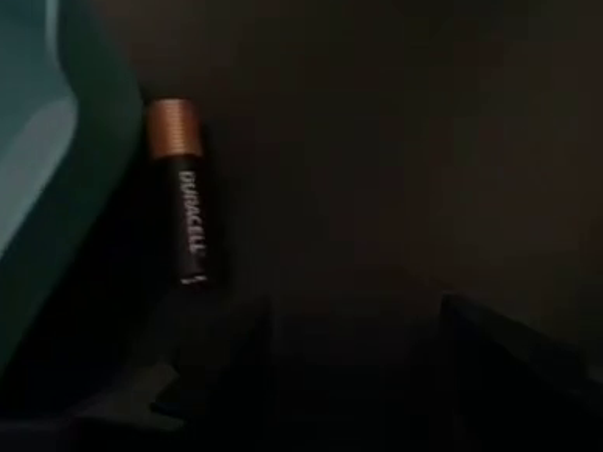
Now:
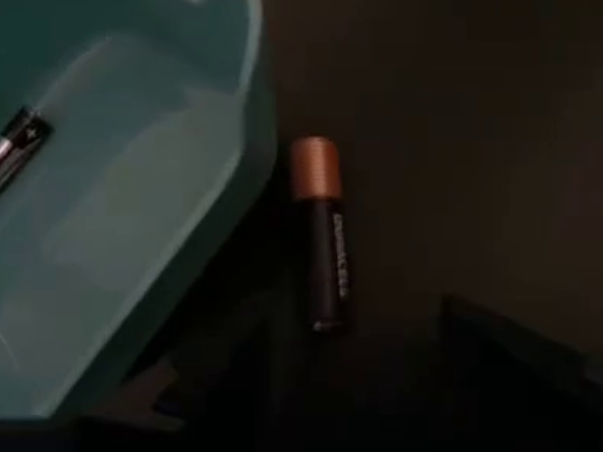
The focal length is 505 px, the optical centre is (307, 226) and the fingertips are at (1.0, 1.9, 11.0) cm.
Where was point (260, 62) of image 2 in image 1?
[66, 5]
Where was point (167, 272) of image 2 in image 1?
[14, 237]
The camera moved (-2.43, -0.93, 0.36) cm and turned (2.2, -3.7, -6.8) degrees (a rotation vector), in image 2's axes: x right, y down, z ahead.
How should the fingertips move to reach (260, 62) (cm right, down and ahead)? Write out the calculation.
Match in image 1: (66, 5)
Lens distortion: small
Without the rotation = (66, 5) rotated by (-2.2, 3.7, 6.8) degrees = (134, 9)
Parallax in x = 134 − 260 = -126 px
Pixels from centre = 134 − 307 = -173 px
Depth = (focal length × move right − pixels from centre × move ahead) / parallax = (505 × (-2.43) − (-173) × 0.36) / (-126) = (-1227.15 − (-62.28)) / (-126) = -1164.87 / (-126) = 9.2 cm
Right of the camera = (x − centre x) × depth / focal length = (260 − 307) × 9.2 / 505 = -0.9 cm
Down from the camera = (y − centre y) × depth / focal length = (62 − 226) × 9.2 / 505 = -3.0 cm
From the fingertips = (right, down, depth) − fingertips = (-0.9, -3.0, 9.2) − (1.0, 1.9, 11.0) = (-1.9, -4.9, -1.8) cm
Would the fingertips close on that exact spot? no
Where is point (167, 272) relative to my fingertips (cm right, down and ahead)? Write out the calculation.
Match in image 1: (14, 237)
Lens distortion: small
Without the rotation = (14, 237) rotated by (-2.2, 3.7, 6.8) degrees = (56, 224)
Parallax in x = 56 − 167 = -111 px
Pixels from centre = 56 − 307 = -251 px
Depth = (focal length × move right − pixels from centre × move ahead) / parallax = (505 × (-2.43) − (-251) × 0.36) / (-111) = (-1227.15 − (-90.36)) / (-111) = -1136.79 / (-111) = 10.2 cm
Right of the camera = (x − centre x) × depth / focal length = (167 − 307) × 10.2 / 505 = -2.8 cm
Down from the camera = (y − centre y) × depth / focal length = (272 − 226) × 10.2 / 505 = 0.9 cm
From the fingertips = (right, down, depth) − fingertips = (-2.8, 0.9, 10.2) − (1.0, 1.9, 11.0) = (-3.8, -1.0, -0.8) cm
Would the fingertips close on that exact spot? maybe
